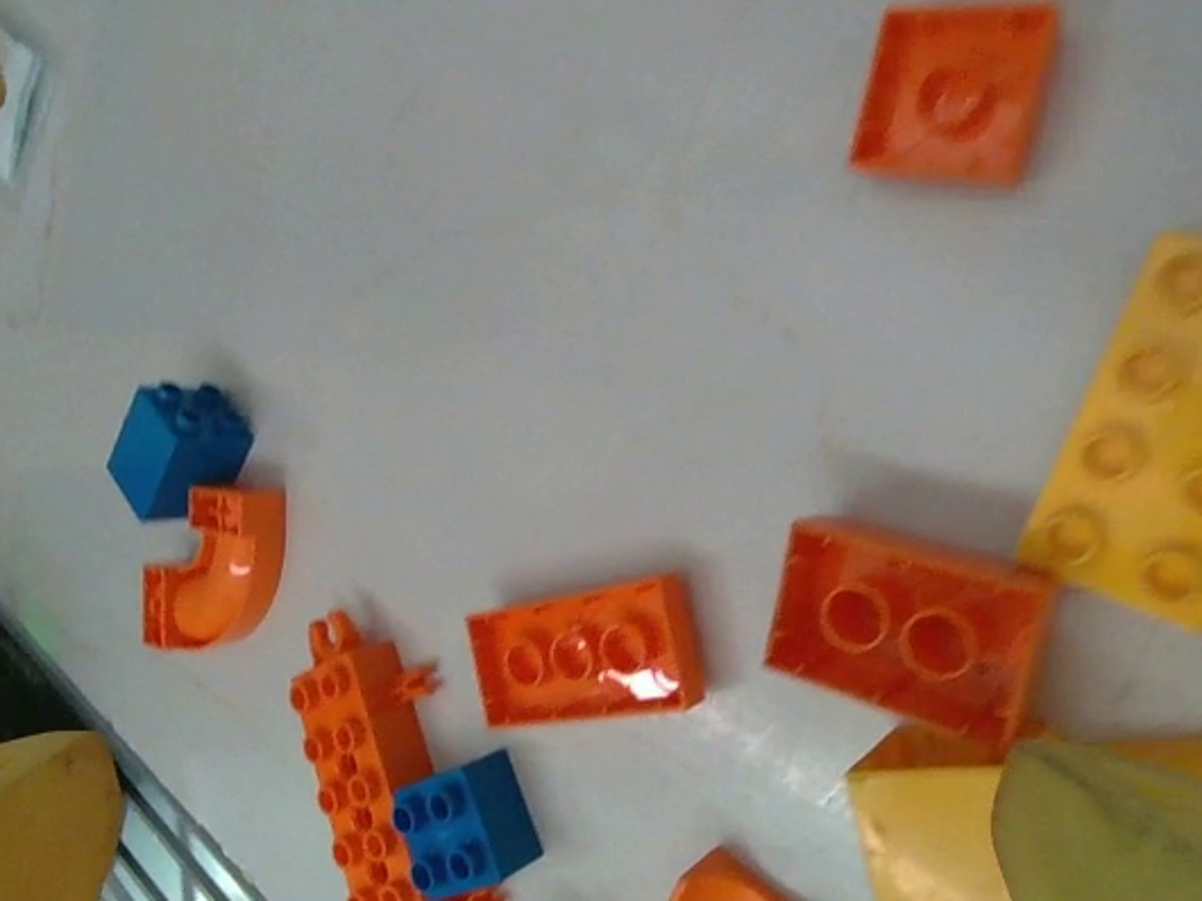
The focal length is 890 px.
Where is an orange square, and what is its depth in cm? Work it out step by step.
Location: (960, 73)
Opposite edges: (935, 178), (974, 5)
Apparent span = √((974 - 935)² + (178 - 5)²) = 177 px
Actual span ≈ 3.2 cm
Distance from the camera = focal length × actual span / apparent span = 890 × 3.2 / 177 = 16.1 cm
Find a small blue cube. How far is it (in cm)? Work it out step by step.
Location: (182, 439)
Opposite edges: (119, 483), (230, 404)
Apparent span = √((230 - 119)² + (483 - 404)²) = 136 px
Actual span ≈ 4.8 cm
Distance from the camera = focal length × actual span / apparent span = 890 × 4.8 / 136 = 31.4 cm
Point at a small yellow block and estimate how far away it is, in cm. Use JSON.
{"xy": [1150, 507], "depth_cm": 15.4}
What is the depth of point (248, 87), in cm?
32.6
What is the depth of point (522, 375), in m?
0.251
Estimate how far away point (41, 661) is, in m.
0.438
